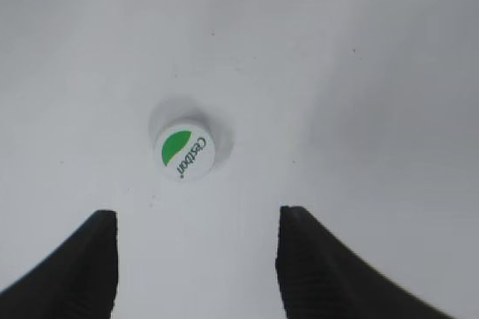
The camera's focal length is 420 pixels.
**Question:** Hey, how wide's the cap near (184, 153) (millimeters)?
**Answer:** 27 millimeters or so.

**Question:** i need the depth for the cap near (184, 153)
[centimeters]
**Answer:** Roughly 20.1 centimeters from the viewpoint.

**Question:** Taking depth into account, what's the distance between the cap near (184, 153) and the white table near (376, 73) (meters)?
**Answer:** Estimated: 0.099 meters.

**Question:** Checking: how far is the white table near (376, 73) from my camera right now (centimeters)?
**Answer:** Close to 20.4 centimeters.

